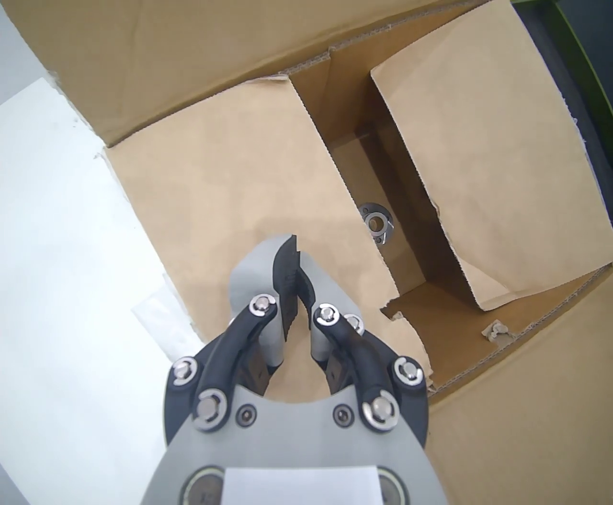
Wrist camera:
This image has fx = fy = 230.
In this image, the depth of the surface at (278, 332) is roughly 3.6 in.
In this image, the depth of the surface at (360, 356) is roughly 2.9 in.
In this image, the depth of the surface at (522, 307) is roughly 6.9 in.
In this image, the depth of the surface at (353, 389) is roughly 2.5 in.
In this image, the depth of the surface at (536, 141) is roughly 6.2 in.
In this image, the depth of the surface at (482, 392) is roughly 5.4 in.
